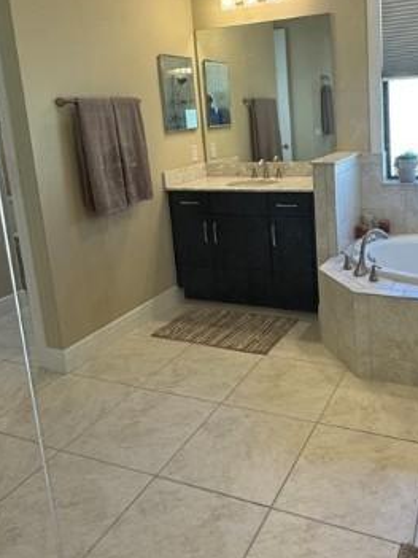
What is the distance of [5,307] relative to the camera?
383 centimetres

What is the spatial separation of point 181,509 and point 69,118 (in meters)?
2.02

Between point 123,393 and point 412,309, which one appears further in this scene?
point 123,393

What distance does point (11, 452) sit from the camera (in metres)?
2.47

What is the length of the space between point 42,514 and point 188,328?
1439 millimetres

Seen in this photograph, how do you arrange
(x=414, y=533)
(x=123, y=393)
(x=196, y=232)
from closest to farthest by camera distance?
(x=414, y=533), (x=123, y=393), (x=196, y=232)

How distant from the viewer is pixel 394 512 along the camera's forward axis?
1.74 metres

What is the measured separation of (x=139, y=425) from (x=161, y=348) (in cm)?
72

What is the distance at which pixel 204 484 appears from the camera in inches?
80.3

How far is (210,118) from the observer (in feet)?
12.2

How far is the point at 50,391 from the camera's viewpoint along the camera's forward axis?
2852mm

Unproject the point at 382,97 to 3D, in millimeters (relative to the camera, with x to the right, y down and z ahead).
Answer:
(1187, -1249, 2976)

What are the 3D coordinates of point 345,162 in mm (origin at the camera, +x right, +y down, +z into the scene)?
(901, -772, 2958)

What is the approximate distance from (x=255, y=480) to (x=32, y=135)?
1.95 metres

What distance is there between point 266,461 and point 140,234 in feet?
5.88

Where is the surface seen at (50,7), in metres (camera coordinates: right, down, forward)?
(-0.82, -1.45, 2.52)

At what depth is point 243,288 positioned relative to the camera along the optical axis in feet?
11.4

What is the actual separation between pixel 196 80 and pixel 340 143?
129 cm

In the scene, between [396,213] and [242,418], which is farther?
[396,213]

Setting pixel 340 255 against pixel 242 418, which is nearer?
pixel 242 418

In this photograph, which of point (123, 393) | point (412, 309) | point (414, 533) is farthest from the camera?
point (123, 393)

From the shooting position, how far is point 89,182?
9.40ft

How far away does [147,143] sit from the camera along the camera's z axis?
327 centimetres
